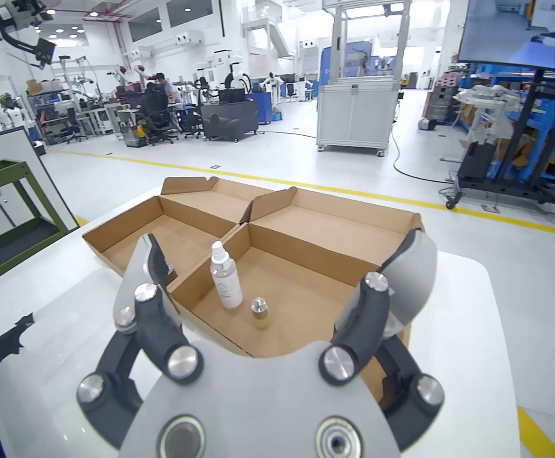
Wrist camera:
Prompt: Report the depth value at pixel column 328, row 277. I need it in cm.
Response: 39.9 centimeters

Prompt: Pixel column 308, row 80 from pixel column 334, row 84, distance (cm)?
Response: 347.6 centimeters

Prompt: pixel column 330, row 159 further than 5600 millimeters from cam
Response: No

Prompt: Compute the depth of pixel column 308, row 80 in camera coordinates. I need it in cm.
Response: 504.2 centimeters

